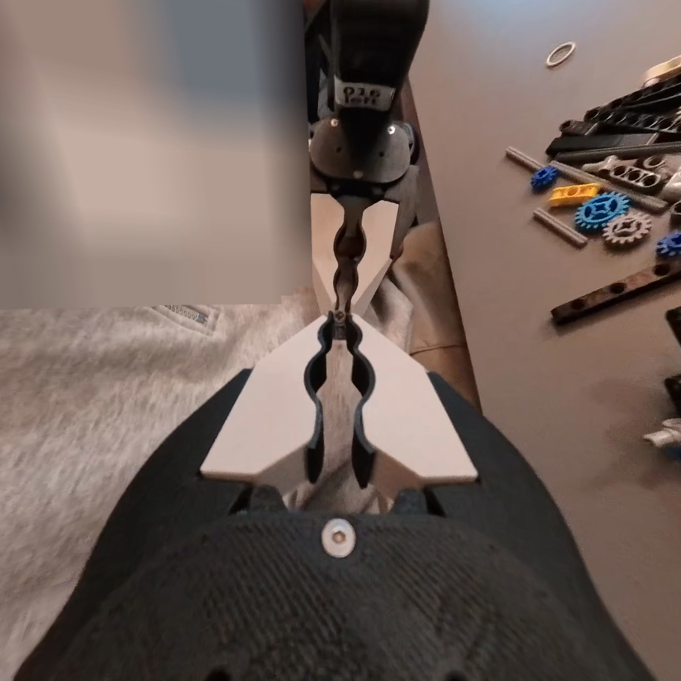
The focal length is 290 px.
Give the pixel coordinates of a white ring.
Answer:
(560, 53)

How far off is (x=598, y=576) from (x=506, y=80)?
0.337 m

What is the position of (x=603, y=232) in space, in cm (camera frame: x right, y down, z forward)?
(14.1, -5.8, 15.3)

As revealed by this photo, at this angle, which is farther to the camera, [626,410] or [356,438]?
[626,410]

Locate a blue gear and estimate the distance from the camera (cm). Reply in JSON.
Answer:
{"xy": [602, 211], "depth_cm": 15.3}

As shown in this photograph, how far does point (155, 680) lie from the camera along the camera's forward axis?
0.036 m

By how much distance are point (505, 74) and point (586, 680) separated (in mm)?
351

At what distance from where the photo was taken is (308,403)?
0.267ft

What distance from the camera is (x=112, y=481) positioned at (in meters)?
0.116

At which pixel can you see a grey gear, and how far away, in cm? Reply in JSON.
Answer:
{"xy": [626, 230], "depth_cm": 14.5}

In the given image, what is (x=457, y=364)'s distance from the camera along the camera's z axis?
208 mm

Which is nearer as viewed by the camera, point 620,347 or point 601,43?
point 620,347

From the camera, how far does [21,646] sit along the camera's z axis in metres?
0.101

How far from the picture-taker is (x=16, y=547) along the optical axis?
0.103 meters

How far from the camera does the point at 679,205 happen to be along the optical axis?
0.134 meters

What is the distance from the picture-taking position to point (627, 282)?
0.449 feet

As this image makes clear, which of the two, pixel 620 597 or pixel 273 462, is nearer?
pixel 273 462

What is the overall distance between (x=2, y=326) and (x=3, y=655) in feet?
0.379

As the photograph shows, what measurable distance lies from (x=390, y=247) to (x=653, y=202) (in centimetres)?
13.5

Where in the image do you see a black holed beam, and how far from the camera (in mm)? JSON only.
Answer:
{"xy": [619, 294], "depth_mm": 138}

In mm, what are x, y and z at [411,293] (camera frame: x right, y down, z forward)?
(65, -43, 263)
